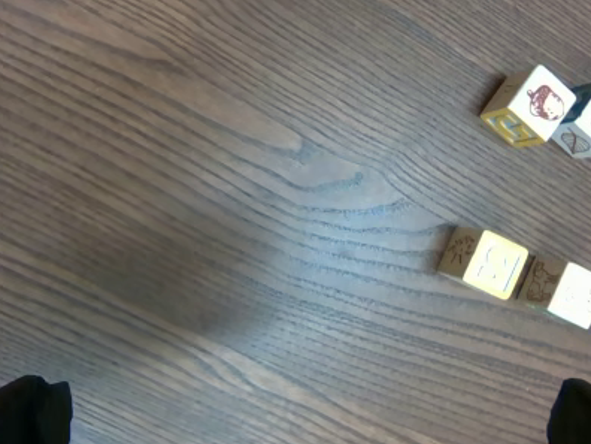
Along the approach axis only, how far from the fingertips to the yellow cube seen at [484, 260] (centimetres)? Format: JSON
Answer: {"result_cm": 15.8}
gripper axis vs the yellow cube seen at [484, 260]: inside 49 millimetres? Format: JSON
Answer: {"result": false}
